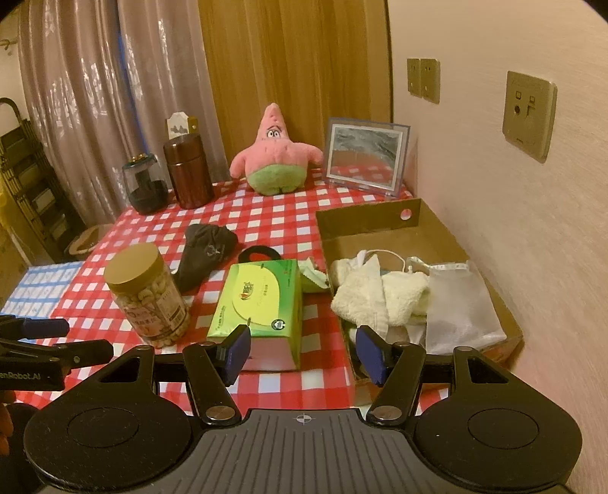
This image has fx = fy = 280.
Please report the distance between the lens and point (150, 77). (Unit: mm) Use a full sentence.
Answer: From where the picture was taken, point (150, 77) is about 1272 mm away.
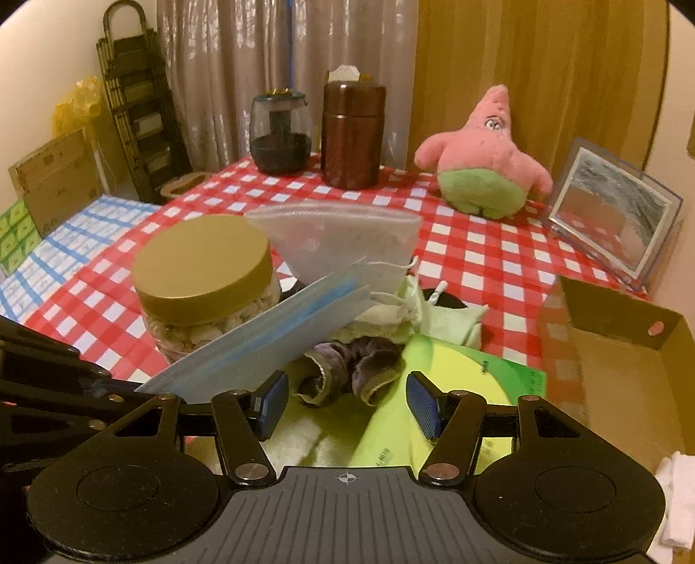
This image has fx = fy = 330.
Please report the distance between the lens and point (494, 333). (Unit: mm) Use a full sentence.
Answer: From where the picture was taken, point (494, 333) is about 314 mm away.
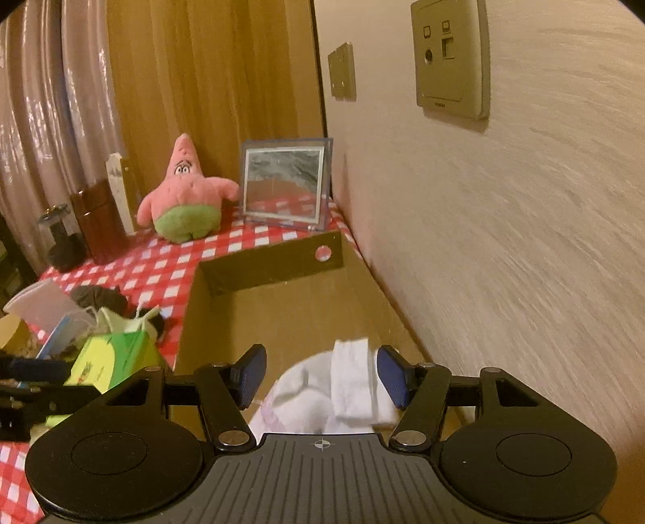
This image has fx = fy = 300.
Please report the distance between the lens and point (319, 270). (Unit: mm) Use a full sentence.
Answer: From where the picture was taken, point (319, 270) is about 458 mm away.
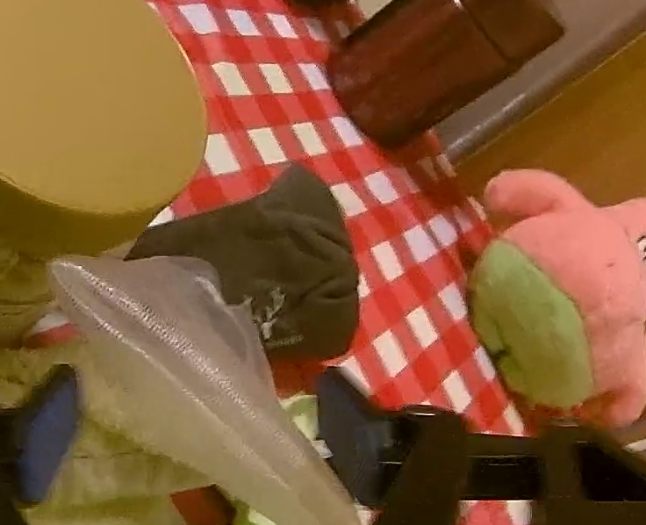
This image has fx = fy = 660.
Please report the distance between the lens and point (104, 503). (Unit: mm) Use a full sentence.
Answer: From where the picture was taken, point (104, 503) is about 193 mm away.
